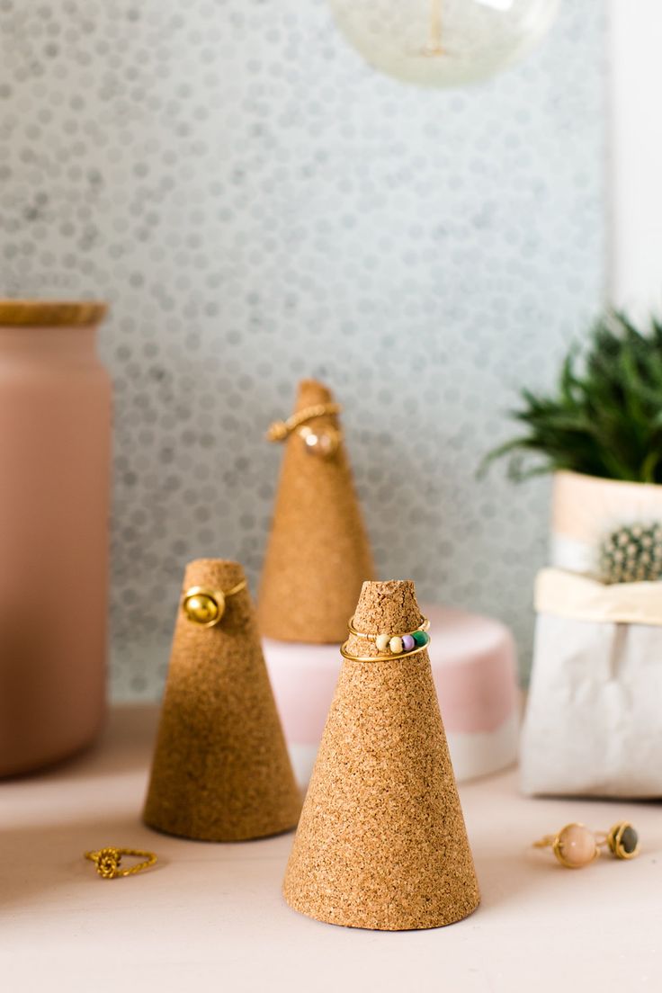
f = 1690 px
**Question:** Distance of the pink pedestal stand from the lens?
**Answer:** 0.462m

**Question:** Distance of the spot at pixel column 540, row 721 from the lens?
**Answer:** 0.442m

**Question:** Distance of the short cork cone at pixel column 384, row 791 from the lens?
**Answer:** 0.367m

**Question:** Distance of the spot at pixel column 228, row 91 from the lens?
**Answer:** 0.541m

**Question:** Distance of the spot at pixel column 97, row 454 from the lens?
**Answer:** 0.471m

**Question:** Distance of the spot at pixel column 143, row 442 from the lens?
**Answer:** 0.552m

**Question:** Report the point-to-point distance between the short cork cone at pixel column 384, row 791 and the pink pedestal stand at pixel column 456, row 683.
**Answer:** 0.099m

